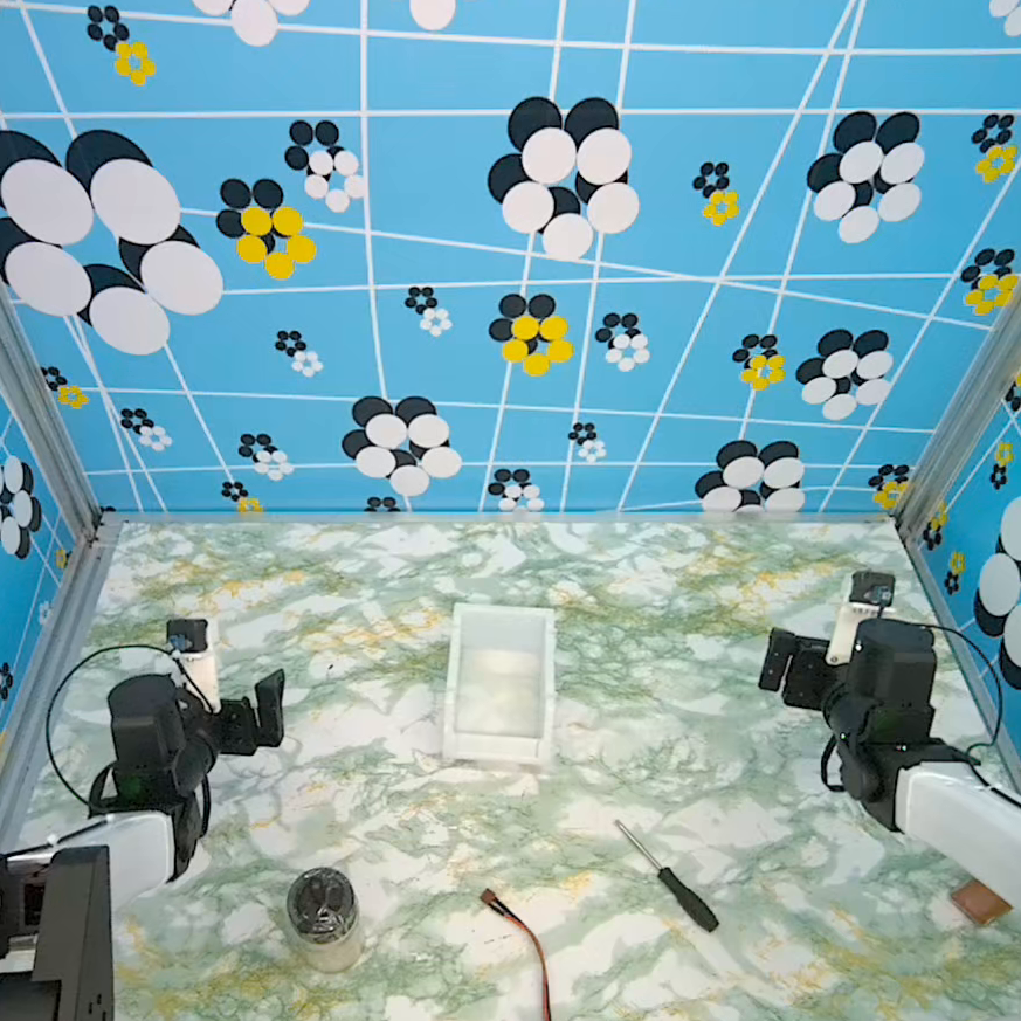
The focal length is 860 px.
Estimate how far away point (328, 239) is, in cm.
95.6
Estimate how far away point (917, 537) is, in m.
1.242
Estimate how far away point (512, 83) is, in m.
0.838
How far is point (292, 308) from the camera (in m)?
1.006
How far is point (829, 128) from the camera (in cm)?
86.5
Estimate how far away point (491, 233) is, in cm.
95.2
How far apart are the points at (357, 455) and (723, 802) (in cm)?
64.8
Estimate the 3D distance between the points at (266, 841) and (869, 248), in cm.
92.6
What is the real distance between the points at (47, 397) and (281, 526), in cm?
33.8
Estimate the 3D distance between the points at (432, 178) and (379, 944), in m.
0.792
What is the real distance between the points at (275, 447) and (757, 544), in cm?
67.9
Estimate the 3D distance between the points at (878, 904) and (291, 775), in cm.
63.3
